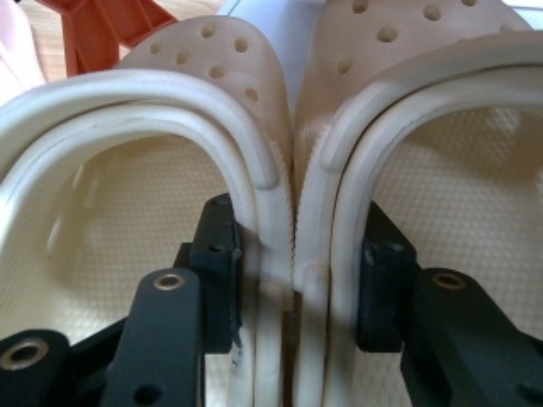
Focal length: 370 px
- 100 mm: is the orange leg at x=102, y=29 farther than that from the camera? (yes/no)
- yes
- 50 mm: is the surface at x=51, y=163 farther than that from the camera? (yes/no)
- yes
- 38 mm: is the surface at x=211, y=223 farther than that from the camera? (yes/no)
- yes
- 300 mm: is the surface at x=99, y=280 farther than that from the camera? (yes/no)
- no
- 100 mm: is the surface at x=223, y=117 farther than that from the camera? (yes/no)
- no
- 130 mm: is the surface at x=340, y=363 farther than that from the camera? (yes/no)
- no
